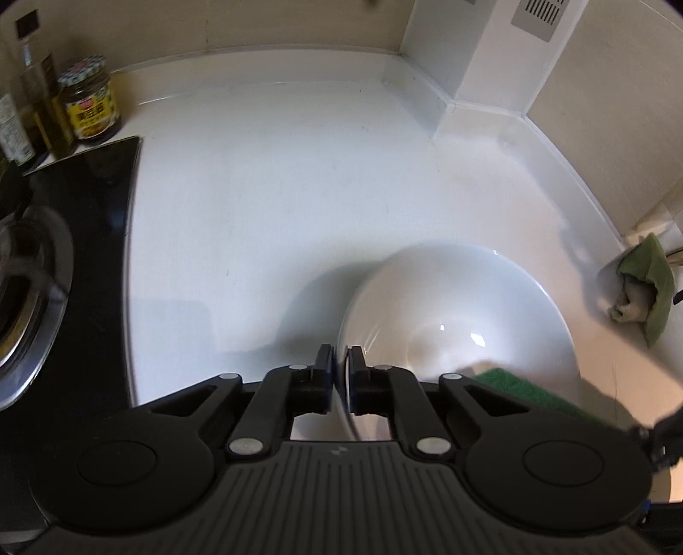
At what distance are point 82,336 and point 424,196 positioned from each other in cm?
33.5

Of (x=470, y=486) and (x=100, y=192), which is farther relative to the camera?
(x=100, y=192)

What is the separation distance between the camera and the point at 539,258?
309mm

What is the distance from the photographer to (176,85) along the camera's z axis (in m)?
0.323

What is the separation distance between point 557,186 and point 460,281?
29.8 centimetres

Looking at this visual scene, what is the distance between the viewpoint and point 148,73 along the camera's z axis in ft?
0.946

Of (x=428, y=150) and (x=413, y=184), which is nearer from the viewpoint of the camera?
(x=413, y=184)

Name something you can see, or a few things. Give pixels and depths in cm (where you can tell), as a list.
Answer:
- green cloth (644, 290)
- white counter (278, 192): 28.0 cm
- white bowl (461, 316): 20.7 cm
- black gas hob (64, 265)
- sauce jar (89, 106)

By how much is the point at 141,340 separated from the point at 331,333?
0.139 meters

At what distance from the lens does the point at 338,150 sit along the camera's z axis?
0.326 m

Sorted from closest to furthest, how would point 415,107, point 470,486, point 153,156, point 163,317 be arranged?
point 470,486
point 163,317
point 153,156
point 415,107

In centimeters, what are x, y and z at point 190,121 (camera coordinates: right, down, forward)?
(-17.9, -18.9, 31.3)

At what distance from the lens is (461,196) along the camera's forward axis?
32.9cm

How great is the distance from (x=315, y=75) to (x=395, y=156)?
0.189 m

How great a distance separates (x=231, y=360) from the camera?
0.201m

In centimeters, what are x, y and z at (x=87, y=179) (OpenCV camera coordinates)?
(-26.5, -10.6, 24.2)

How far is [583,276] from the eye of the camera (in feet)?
1.034

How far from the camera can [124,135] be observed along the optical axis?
0.289m
